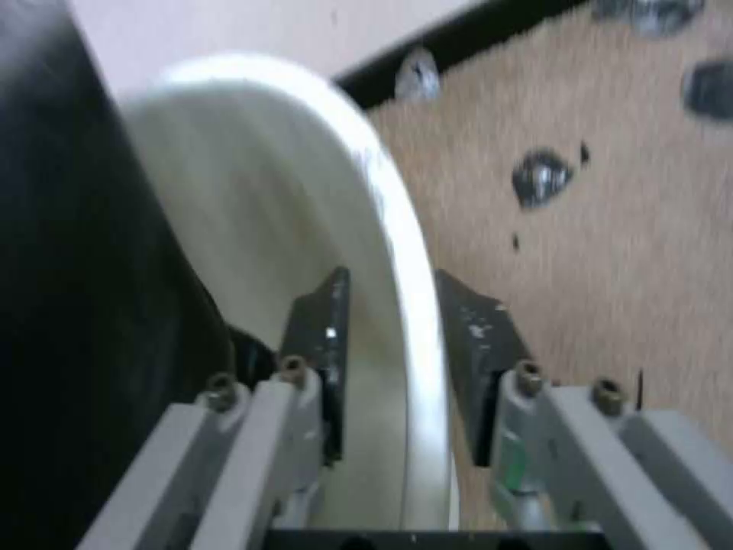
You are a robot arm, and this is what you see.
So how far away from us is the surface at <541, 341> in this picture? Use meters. 0.343
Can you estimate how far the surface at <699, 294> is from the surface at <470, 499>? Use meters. 0.239
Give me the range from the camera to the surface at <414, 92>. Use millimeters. 486
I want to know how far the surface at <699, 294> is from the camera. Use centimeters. 31.6
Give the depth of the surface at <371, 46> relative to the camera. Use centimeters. 45.9
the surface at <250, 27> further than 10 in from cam Yes
